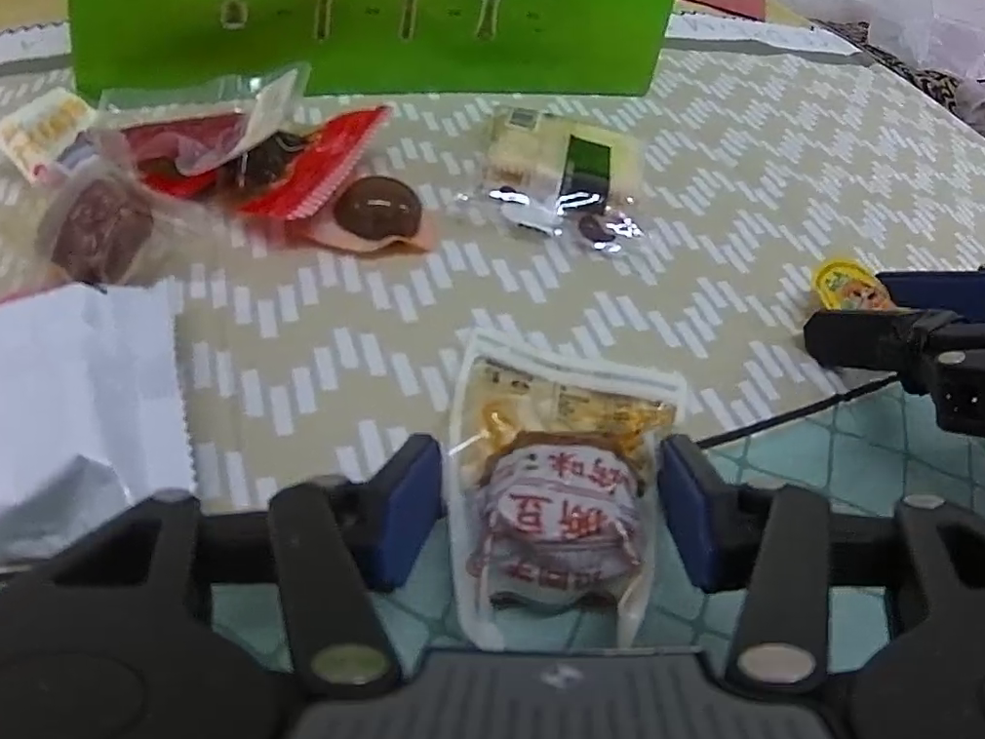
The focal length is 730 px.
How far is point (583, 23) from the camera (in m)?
0.32
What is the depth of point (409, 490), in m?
0.11
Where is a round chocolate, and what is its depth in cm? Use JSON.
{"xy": [378, 211], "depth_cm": 22.3}
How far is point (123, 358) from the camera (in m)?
0.14
